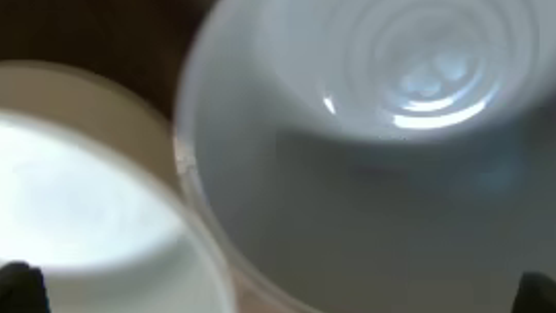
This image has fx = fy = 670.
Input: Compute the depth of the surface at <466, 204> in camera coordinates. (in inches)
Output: About 7.3 inches.
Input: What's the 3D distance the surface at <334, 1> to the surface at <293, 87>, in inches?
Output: About 1.1 inches.
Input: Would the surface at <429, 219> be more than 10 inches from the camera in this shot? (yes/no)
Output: No.
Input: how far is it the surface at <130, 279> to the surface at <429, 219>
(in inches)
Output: About 4.0 inches.
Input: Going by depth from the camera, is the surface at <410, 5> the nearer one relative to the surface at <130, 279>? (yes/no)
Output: Yes.
